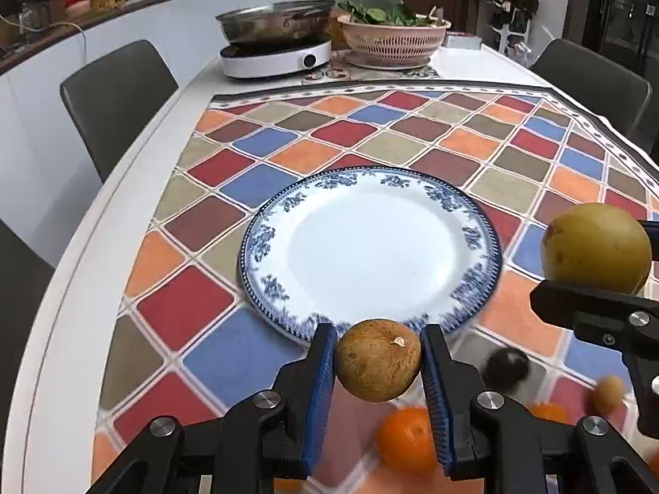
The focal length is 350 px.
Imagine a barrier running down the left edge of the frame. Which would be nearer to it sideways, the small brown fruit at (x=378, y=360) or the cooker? The cooker
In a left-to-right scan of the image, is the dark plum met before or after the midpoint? After
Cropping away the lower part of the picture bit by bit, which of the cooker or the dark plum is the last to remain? The cooker
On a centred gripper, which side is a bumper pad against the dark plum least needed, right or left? Left
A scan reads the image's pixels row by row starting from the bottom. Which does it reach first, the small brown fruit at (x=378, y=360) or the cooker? The small brown fruit
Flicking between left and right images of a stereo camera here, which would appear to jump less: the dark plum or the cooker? The cooker
